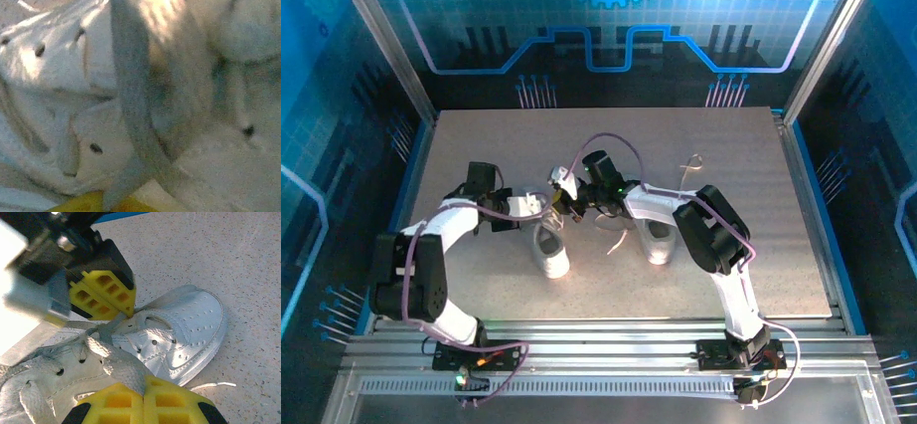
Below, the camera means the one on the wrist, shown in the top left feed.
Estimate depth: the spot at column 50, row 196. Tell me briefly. Close to 8.7 centimeters.
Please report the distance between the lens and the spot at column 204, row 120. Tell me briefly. Looks like 6.3 centimeters.
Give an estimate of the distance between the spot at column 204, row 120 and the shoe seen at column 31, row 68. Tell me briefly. Around 4.2 centimeters.
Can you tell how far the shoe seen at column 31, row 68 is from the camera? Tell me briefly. Looks like 6.8 centimeters.
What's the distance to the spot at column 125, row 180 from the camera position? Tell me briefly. About 7.2 centimeters.
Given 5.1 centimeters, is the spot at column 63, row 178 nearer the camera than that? No
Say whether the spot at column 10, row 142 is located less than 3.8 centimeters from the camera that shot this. No
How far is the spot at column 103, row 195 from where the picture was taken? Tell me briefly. I'd say 7.9 centimeters.
